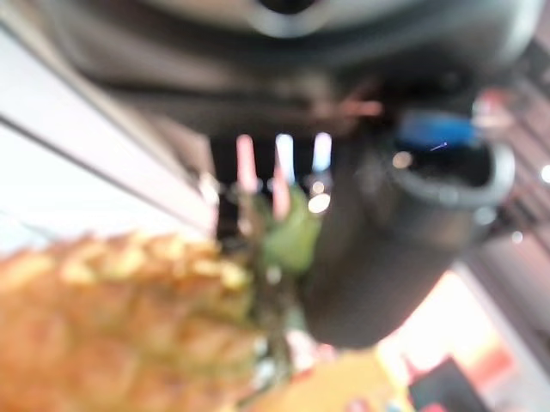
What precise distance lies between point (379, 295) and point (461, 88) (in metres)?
0.046

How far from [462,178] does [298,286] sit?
59 mm

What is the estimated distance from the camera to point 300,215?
0.342 feet

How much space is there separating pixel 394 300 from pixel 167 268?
0.081 meters

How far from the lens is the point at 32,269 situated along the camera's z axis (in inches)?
3.60

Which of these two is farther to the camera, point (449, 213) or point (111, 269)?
point (111, 269)

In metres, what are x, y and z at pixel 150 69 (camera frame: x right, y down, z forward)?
(-0.025, -0.028, 0.049)

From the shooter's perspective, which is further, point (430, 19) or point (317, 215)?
point (317, 215)

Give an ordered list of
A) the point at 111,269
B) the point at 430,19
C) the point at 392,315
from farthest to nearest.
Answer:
the point at 111,269 > the point at 392,315 > the point at 430,19

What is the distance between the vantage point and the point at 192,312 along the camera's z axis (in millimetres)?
89

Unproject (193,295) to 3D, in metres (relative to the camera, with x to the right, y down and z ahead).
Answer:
(-0.033, 0.028, 0.092)

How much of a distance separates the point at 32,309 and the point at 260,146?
0.317ft

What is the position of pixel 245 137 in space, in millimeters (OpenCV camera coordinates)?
(-13, -24, 79)

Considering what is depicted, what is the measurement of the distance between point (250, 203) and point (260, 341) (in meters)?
0.055

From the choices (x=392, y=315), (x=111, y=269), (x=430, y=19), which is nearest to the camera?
(x=430, y=19)

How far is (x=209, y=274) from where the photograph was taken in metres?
0.099

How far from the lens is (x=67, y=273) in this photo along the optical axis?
0.305 ft

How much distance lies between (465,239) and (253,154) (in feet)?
0.278

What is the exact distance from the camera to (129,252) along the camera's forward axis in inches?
4.09

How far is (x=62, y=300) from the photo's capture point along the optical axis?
90 mm

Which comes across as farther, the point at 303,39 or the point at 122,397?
the point at 122,397

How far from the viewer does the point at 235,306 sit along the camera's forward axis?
9.4 cm

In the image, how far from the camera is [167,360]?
106mm
